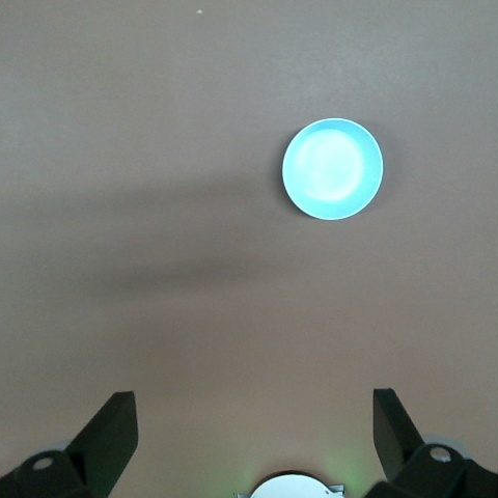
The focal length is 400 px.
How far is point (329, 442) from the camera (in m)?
0.650
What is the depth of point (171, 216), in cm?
52.9
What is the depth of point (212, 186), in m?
0.518
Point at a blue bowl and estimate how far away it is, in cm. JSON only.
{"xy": [333, 167], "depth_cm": 51.0}
